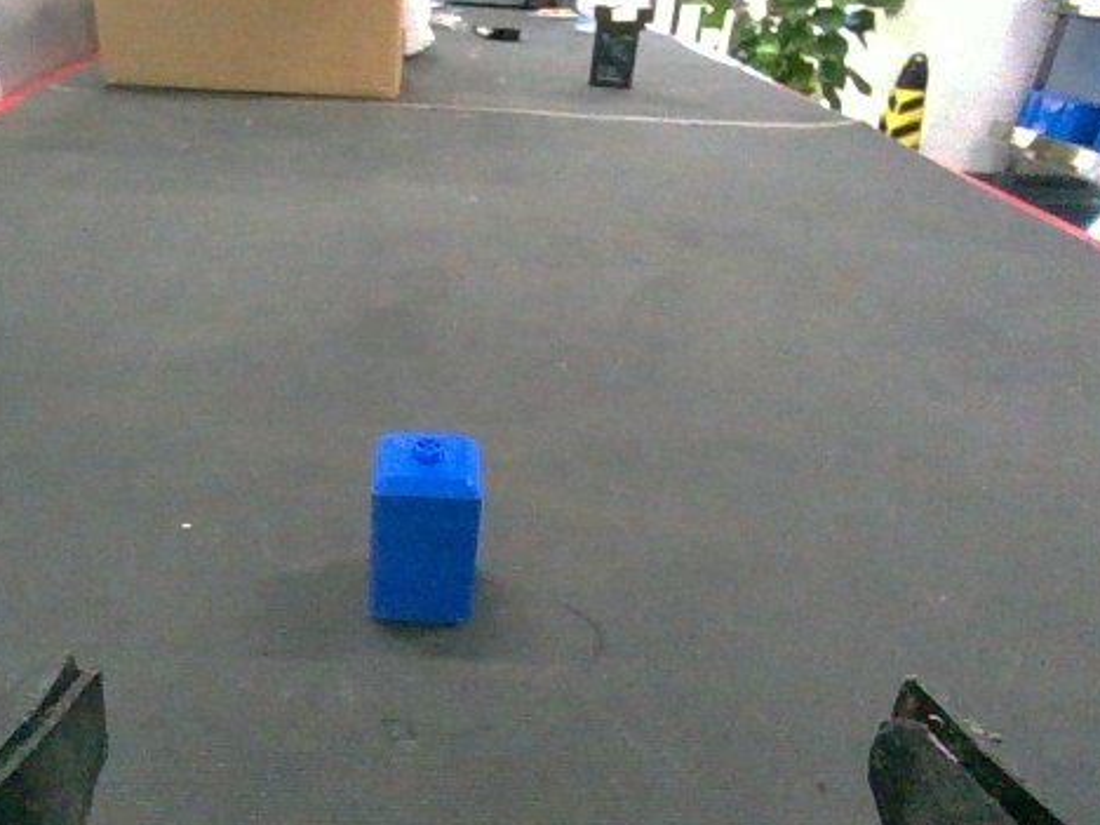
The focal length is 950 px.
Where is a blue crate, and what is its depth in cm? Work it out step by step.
Position in the image: (428, 475)
Opposite edges: (424, 622), (429, 434)
Size in the image = sqrt((429 - 424)^2 + (622 - 434)^2) = 188 px
Real size ≈ 8.2 cm
Depth = focal length * real size / size in the image = 950 * 8.2 / 188 = 41.4 cm
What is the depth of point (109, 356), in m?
0.64
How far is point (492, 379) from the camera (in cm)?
63.7
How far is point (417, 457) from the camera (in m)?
0.40
